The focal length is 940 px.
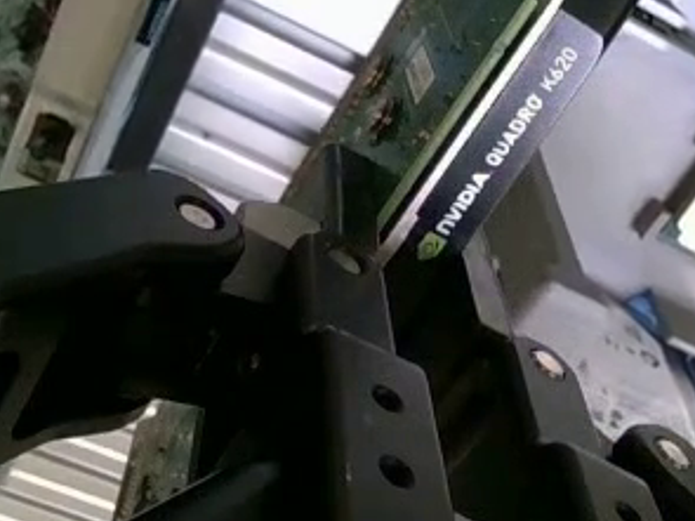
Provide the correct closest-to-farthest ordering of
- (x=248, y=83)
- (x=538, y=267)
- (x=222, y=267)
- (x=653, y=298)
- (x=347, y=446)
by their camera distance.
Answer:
(x=347, y=446), (x=222, y=267), (x=538, y=267), (x=248, y=83), (x=653, y=298)

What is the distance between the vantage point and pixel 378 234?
130mm

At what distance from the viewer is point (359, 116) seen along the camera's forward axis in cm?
15.5

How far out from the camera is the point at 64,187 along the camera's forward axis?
9.8cm

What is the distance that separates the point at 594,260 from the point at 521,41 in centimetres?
32.7

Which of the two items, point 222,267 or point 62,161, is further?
point 62,161

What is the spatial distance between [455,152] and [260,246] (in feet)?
0.098

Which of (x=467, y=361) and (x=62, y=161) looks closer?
(x=467, y=361)

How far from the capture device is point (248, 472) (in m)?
0.085

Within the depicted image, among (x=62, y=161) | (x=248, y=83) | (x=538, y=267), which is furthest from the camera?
(x=248, y=83)

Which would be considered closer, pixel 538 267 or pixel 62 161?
pixel 62 161

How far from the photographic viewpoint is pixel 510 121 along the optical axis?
12.7 centimetres

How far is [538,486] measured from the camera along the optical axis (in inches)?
3.83

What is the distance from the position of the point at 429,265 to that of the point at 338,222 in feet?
0.050

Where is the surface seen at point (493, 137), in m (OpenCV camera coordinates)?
(0.020, -0.017, 0.127)

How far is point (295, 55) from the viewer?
0.393m

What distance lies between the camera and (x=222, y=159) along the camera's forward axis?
1.371ft

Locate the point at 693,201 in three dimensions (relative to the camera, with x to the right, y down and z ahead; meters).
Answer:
(0.150, -0.026, 0.402)

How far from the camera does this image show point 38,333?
8.9cm

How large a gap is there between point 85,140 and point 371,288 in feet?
0.457

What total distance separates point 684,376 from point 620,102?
12.5 cm

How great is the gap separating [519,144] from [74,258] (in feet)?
0.214

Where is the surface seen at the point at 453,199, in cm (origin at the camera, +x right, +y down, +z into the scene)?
(1.5, -0.8, 12.9)
